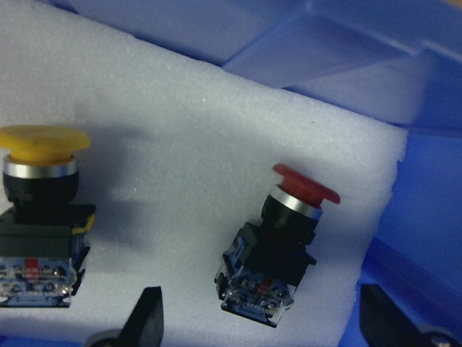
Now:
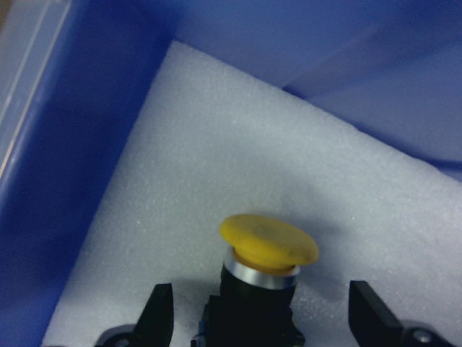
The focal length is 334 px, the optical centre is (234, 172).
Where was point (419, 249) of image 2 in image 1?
[217, 143]
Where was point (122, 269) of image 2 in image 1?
out of view
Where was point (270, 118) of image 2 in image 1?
[47, 34]
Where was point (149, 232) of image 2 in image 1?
out of view
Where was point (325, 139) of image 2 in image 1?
[106, 50]
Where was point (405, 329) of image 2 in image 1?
on the gripper
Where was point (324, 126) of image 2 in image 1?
[103, 37]
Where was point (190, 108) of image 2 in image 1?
out of view
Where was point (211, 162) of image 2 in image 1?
out of view
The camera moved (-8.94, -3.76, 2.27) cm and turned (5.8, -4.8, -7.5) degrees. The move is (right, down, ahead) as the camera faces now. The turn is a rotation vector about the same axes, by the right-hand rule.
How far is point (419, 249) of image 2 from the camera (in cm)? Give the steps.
In image 1: (217, 143)
Lens distortion: small
Corrected for the turn = (217, 143) rotated by (-5.8, 4.8, 7.5) degrees = (247, 177)
Parallax in x = 247 − 419 = -172 px
Pixels from centre = 247 − 234 = 13 px
Depth = (focal length × move right − pixels from centre × move ahead) / parallax = (334 × (-8.94) − 13 × 2.27) / (-172) = (-2985.96 − 29.51) / (-172) = -3015.47 / (-172) = 17.5 cm
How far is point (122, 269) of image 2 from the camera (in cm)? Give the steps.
In image 1: out of view, so can't triangulate
Estimated depth ≈ 16.3 cm
